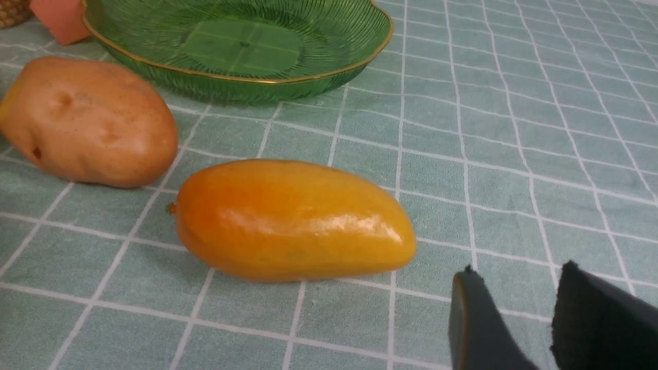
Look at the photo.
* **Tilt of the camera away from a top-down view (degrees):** 47 degrees
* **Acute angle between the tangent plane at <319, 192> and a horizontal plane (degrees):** 7 degrees
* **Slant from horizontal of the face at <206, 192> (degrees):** 34 degrees
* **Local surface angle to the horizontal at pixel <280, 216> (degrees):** 37 degrees
